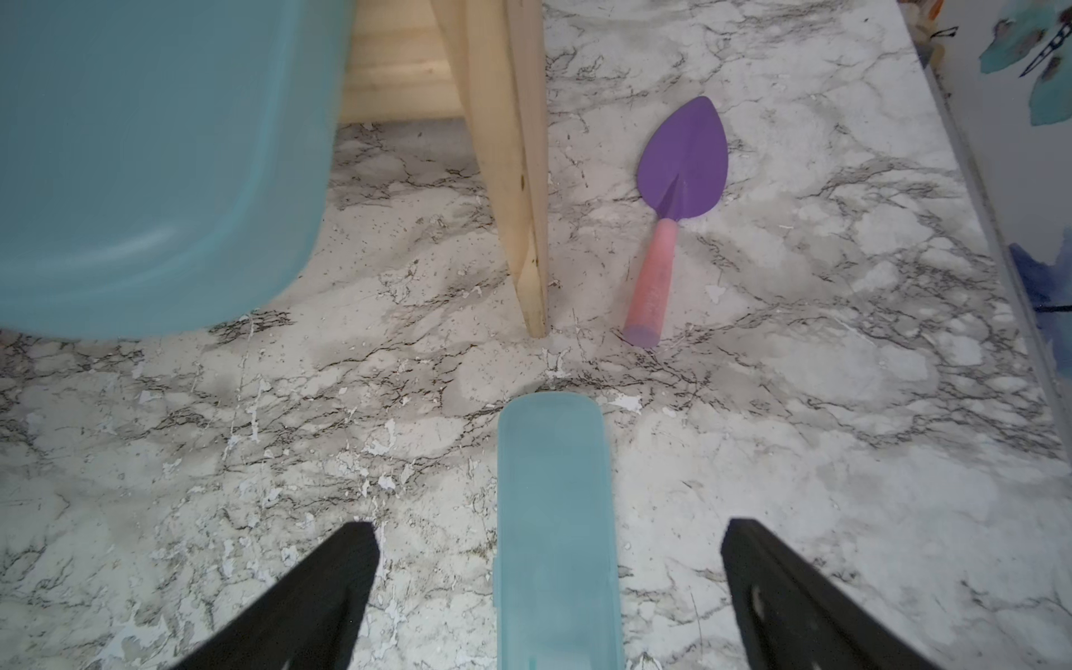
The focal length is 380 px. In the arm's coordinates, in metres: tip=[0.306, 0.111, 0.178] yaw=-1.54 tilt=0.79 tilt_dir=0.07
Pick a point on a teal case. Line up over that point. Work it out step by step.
Teal case: at (555, 523)
Spot straight below the gripper: (548, 500)
Gap right in the image: about 0.005 m
Gap up in the image: about -0.013 m
Image right, in the arm's axes = (cos(yaw), sin(yaw)) = (cos(-1.54), sin(-1.54)) = (0.031, -1.000)
Image up, in the arm's axes = (-sin(yaw), cos(yaw)) = (1.000, 0.031)
Move = gap right * image right + gap up * image up = 0.005 * (0.031, -1.000) + (-0.013) * (1.000, 0.031) = (-0.013, -0.005) m
New position = tip + move = (0.306, 0.111) + (-0.013, -0.005) = (0.293, 0.106) m
Distance to move = sqrt((-0.013)^2 + (-0.005)^2) = 0.014 m
Lined up before moving (within 0.02 m)? 0.014 < 0.02, so yes
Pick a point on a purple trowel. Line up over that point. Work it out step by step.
Purple trowel: at (685, 162)
Spot straight below the gripper: (548, 500)
Gap right in the image: about 0.116 m
Gap up in the image: about 0.251 m
Image right, in the arm's axes = (cos(yaw), sin(yaw)) = (cos(-1.54), sin(-1.54)) = (0.031, -1.000)
Image up, in the arm's axes = (-sin(yaw), cos(yaw)) = (1.000, 0.031)
Move = gap right * image right + gap up * image up = 0.116 * (0.031, -1.000) + 0.251 * (1.000, 0.031) = (0.255, -0.108) m
New position = tip + move = (0.306, 0.111) + (0.255, -0.108) = (0.561, 0.003) m
Distance to move = sqrt(0.255^2 + (-0.108)^2) = 0.277 m
Lined up before moving (within 0.02 m)? 0.277 >= 0.02, so no
